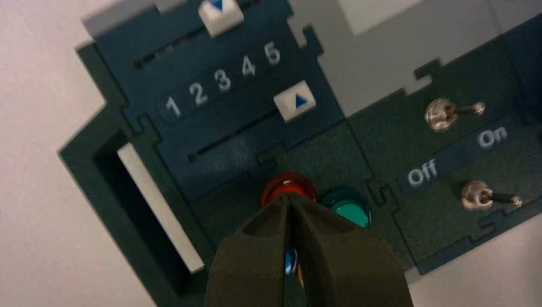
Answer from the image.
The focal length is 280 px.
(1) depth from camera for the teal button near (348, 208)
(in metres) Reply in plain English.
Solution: 0.149 meters from the camera.
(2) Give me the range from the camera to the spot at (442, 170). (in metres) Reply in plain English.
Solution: Maybe 0.158 meters.
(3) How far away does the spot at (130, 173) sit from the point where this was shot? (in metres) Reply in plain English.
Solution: 0.157 meters from the camera.
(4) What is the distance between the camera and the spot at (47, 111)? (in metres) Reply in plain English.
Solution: Somewhere near 0.158 meters.
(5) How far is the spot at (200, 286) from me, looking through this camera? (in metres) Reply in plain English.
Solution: Looks like 0.163 meters.
